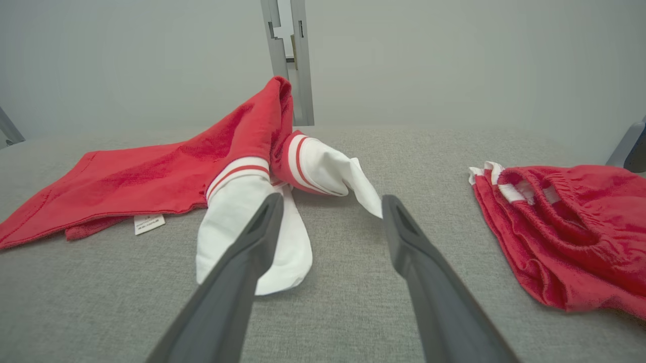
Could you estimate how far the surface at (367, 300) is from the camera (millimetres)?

170 mm.

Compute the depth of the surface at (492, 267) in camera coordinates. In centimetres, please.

18.3 cm.

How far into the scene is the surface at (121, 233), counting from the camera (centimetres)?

22.6 cm.

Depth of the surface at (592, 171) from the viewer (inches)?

8.4 in.

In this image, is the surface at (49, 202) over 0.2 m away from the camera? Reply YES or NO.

YES.

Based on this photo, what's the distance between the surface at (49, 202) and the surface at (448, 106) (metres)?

0.778 m.

